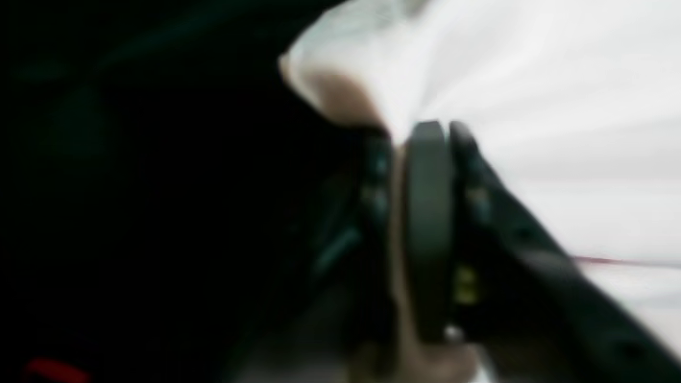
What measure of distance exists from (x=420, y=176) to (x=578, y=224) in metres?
0.076

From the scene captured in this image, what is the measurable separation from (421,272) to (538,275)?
0.101ft

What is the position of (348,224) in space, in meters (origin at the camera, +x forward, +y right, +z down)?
(0.088, 0.002, 0.005)

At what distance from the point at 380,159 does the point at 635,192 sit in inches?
3.79

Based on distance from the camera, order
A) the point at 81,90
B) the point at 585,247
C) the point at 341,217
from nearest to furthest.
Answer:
the point at 341,217 < the point at 585,247 < the point at 81,90

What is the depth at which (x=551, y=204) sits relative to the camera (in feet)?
0.497

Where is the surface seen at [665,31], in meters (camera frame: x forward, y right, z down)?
(0.147, 0.100, -0.050)

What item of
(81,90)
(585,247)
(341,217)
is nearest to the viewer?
(341,217)

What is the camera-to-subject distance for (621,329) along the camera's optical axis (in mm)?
62

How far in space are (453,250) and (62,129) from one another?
19.8 centimetres

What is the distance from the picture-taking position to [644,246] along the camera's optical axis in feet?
0.494

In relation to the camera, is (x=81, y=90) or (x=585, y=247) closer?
(x=585, y=247)

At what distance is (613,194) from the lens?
0.151 m

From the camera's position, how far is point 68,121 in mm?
236

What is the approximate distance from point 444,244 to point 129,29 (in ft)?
0.587

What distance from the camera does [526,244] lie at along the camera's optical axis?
79 millimetres

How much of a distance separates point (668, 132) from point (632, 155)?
0.044ft

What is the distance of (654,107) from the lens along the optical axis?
0.485 ft

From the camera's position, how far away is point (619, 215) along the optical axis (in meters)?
0.151

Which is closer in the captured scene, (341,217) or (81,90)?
(341,217)

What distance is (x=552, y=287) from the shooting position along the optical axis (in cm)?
7.0

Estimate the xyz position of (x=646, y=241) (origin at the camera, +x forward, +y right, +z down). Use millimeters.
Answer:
(150, 95, 16)
